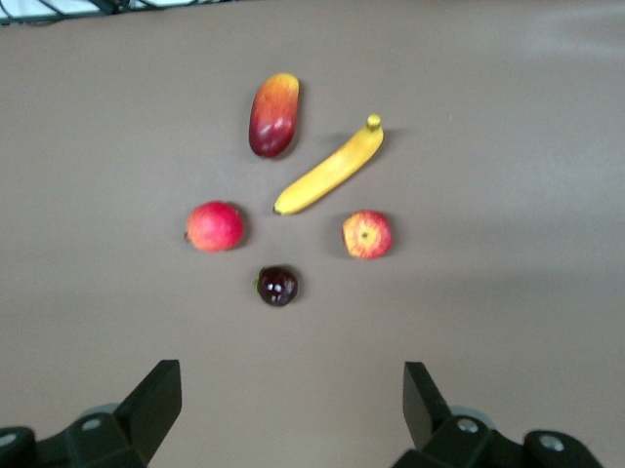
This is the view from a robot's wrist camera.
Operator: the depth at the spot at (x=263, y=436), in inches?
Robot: 24
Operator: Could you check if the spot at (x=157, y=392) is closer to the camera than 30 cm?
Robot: yep
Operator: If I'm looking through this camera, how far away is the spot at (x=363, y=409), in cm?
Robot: 59
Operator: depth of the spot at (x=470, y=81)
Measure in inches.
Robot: 21
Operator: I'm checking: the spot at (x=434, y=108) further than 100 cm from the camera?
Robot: nope
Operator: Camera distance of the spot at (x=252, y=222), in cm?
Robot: 59
